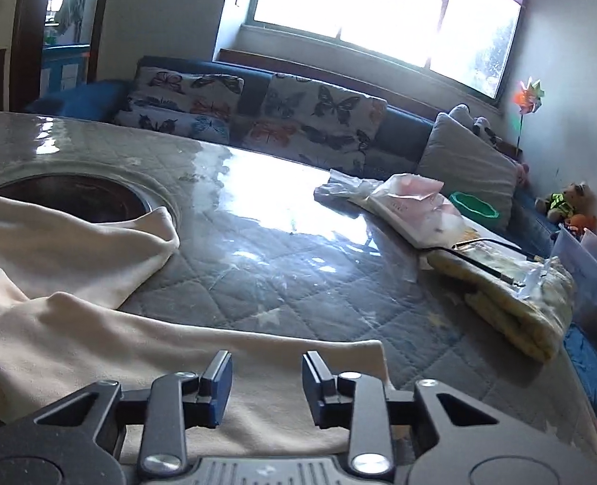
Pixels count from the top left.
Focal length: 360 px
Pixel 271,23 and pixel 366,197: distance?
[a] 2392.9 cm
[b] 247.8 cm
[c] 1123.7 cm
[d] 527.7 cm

b

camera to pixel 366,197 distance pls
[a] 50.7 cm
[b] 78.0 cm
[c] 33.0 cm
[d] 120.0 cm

a

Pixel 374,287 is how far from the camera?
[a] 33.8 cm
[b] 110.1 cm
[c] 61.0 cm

a

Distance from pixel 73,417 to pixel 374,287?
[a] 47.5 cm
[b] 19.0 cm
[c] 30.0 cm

c

